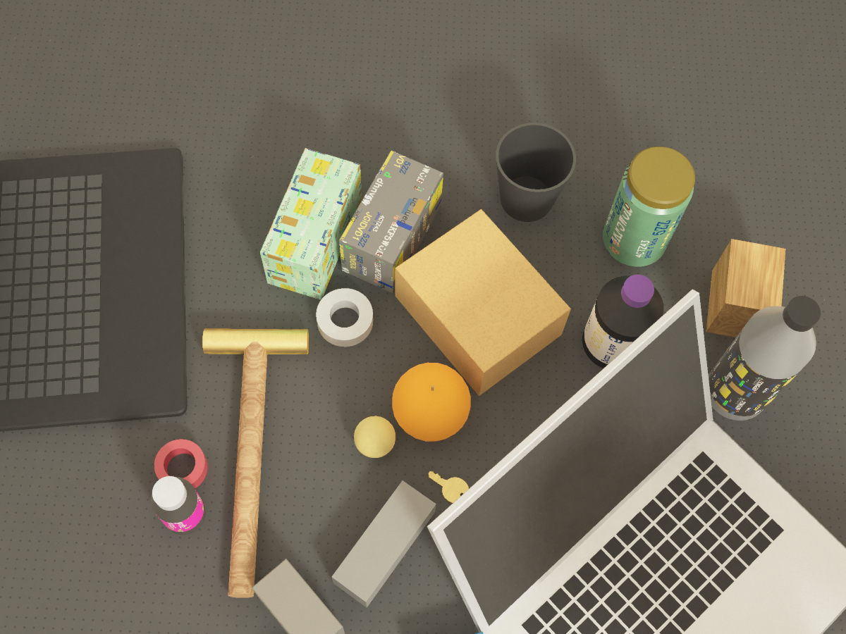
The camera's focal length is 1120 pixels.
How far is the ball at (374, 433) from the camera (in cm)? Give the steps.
Real span ≈ 4.1 cm
Endpoints: (374, 416), (374, 457)
Span in pixels = 457 - 416 = 41 px
Depth = focal length * real span / span in pixels = 1120 * 4.1 / 41 = 112.0 cm
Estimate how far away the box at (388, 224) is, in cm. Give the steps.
Real span ≈ 14.2 cm
Endpoints: (359, 278), (422, 164)
Span in pixels = sqrt((422 - 359)^2 + (278 - 164)^2) = 130 px
Depth = focal length * real span / span in pixels = 1120 * 14.2 / 130 = 122.3 cm
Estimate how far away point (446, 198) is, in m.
1.28
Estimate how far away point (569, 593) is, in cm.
110.0
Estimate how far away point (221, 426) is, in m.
1.17
